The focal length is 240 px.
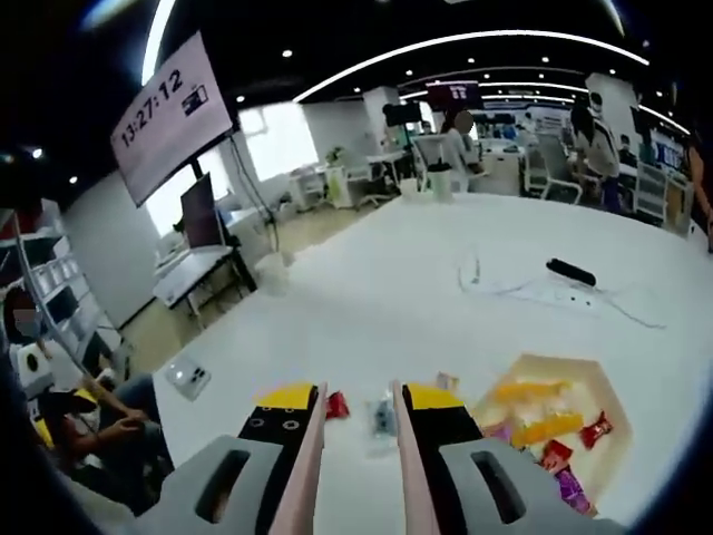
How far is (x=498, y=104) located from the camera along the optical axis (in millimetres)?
3623

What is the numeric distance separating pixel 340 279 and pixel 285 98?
565.6cm

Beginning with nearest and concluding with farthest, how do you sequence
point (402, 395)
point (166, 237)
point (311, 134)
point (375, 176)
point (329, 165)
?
point (402, 395) < point (166, 237) < point (375, 176) < point (329, 165) < point (311, 134)

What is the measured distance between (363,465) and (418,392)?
0.599 ft

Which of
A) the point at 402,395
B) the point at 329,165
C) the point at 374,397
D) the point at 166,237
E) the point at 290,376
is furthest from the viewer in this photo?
the point at 329,165

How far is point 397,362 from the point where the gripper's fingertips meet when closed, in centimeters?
19.4

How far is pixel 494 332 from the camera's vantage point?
0.298m

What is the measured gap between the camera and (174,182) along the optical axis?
2907mm

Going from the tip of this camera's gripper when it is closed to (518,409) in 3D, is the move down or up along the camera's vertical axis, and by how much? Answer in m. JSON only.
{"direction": "down", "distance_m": 0.088}

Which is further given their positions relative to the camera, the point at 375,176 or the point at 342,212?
the point at 342,212

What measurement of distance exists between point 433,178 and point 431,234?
10.50 inches

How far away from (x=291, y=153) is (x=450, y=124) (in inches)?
164.12

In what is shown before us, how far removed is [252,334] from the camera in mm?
436

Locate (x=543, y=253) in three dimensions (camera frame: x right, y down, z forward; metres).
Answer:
(0.405, -0.050, 0.408)

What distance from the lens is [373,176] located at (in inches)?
135.05

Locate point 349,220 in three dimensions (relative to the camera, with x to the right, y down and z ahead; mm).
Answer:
(-167, -831, 3432)

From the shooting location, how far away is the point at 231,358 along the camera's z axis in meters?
0.388

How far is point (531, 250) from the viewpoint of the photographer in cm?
43.3

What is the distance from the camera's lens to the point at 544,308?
0.296m

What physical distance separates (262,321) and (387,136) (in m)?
4.185

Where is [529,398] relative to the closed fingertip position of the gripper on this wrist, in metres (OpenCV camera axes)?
(0.177, 0.081, 0.059)

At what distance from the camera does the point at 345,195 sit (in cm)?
375.8

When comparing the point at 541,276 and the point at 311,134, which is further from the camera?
the point at 311,134

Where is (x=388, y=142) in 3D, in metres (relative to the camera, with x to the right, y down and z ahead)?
(0.495, -2.399, 3.720)

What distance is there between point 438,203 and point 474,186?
1060 millimetres

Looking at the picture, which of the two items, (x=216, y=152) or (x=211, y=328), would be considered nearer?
(x=211, y=328)

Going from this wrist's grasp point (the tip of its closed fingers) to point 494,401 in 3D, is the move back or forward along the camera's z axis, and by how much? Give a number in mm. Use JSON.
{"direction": "forward", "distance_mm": 70}
